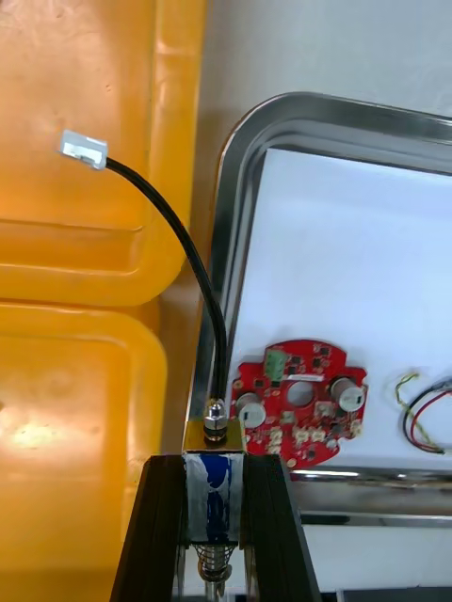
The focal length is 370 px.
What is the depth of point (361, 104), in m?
0.17
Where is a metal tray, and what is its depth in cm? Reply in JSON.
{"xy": [315, 124], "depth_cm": 17.1}
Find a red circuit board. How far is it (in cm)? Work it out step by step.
Location: (313, 431)
Opposite edges: (232, 394), (362, 413)
Span in the image = √((362 - 232)² + (413 - 394)²) = 131 px
Actual span ≈ 9.0 cm
Distance = focal length · actual span / span in the image = 370 · 9.0 / 131 = 25.4 cm
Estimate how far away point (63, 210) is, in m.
0.20
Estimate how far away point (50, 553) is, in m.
0.27
